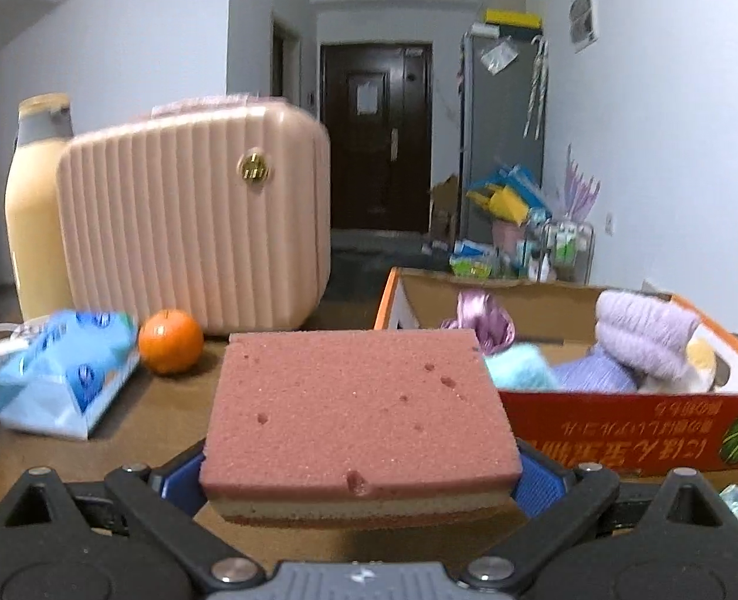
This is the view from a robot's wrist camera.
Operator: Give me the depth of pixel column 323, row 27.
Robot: The depth is 4.11 metres.
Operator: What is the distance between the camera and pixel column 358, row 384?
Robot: I'd estimate 0.15 metres.
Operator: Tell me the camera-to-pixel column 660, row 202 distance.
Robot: I'd estimate 1.22 metres.
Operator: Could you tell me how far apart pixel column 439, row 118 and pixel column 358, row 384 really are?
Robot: Just about 4.74 metres.
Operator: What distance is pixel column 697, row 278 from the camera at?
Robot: Its depth is about 1.00 metres.
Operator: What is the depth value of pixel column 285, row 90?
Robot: 3.73 metres, roughly.
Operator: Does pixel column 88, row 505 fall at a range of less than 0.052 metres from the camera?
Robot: no
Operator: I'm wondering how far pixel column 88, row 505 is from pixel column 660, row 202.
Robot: Best guess: 1.60 metres.
